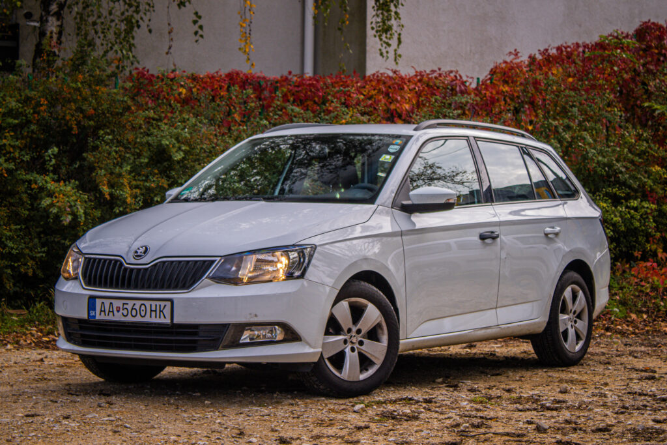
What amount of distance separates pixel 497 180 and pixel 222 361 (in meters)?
2.81

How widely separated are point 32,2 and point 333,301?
38.7 feet

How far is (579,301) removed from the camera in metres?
7.57

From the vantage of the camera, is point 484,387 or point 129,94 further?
point 129,94

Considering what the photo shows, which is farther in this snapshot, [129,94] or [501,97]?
[501,97]

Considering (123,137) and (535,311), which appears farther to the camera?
(123,137)

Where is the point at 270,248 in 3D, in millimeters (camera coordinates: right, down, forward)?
(-356, 148, 5215)

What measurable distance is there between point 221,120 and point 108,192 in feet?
6.70

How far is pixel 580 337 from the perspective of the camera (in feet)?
25.0

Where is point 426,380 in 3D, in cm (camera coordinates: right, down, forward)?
(68, 114, 666)

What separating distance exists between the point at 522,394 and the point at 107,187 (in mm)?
4962

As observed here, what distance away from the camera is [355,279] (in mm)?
5641

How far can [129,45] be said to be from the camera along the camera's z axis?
12164mm

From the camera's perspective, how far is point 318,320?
528 centimetres

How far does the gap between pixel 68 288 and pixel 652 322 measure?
23.2 feet

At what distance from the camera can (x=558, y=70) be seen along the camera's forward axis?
13023mm

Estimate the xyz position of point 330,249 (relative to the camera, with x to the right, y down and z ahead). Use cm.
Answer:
(-2, 16, 537)

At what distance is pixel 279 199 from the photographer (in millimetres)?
6102

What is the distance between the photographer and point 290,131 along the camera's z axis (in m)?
6.97

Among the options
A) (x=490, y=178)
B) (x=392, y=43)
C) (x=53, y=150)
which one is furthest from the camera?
(x=392, y=43)

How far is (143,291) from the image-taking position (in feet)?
17.3

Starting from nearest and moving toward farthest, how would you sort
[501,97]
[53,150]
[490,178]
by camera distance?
[490,178] < [53,150] < [501,97]

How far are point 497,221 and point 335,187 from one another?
1.34 m
